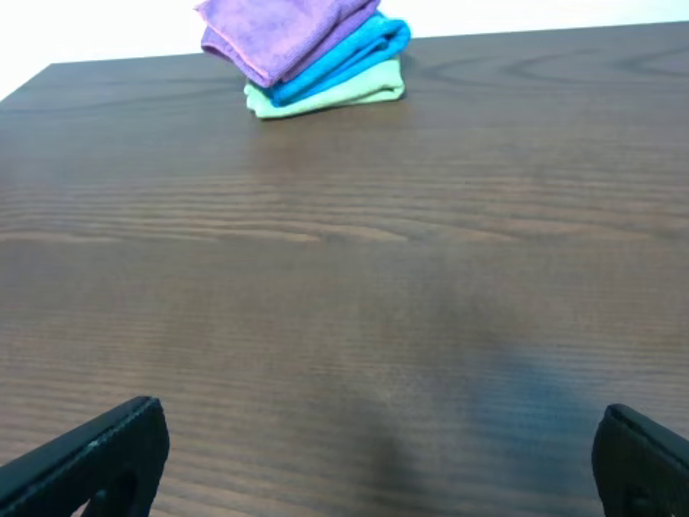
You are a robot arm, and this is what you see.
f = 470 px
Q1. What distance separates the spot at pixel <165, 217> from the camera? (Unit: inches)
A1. 14.9 inches

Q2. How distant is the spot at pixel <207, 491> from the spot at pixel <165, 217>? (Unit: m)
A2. 0.224 metres

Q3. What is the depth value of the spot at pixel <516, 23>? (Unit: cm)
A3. 53.7 centimetres

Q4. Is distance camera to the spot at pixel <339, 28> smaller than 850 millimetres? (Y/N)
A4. Y

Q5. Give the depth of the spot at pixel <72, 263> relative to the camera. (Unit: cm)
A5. 35.7 centimetres

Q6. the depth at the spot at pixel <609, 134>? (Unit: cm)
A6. 36.5 centimetres

